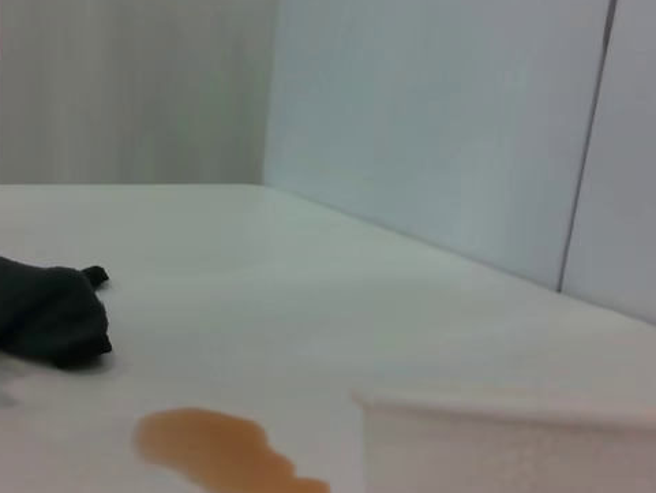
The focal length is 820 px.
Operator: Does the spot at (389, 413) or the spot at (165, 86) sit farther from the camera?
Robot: It's the spot at (165, 86).
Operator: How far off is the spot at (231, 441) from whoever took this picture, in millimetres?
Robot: 314 mm or so.
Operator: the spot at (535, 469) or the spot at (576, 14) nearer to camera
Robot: The spot at (535, 469) is nearer.
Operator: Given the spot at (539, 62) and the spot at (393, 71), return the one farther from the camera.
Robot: The spot at (393, 71), it's more distant.
